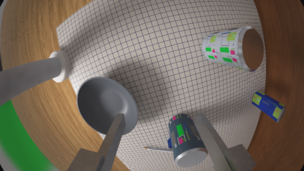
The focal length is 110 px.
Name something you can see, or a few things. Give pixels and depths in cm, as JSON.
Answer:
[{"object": "can", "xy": [186, 141], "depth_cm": 16.7}, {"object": "pencil", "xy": [158, 149], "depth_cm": 29.7}, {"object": "bowl", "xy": [106, 104], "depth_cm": 25.0}]

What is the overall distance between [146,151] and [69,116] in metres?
1.28

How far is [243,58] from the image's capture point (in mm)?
97

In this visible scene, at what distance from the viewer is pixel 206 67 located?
0.22 metres

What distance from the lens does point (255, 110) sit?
0.26 metres

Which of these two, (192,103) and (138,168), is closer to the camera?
(192,103)

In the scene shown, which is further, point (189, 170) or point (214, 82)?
point (189, 170)

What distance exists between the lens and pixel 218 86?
9.31 inches

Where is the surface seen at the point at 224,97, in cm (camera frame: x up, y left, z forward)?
(-3.2, -20.0, 24.6)

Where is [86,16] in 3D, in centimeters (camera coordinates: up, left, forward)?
(16.6, 15.8, 18.5)

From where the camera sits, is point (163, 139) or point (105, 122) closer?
point (105, 122)

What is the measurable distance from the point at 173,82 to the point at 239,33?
0.17 metres

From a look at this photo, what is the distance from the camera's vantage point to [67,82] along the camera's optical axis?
888 mm

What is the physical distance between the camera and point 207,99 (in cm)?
24.8

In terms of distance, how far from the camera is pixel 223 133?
0.955ft

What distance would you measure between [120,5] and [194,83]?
0.807 ft

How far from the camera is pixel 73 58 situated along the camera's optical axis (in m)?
0.22

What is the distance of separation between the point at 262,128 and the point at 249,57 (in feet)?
2.19
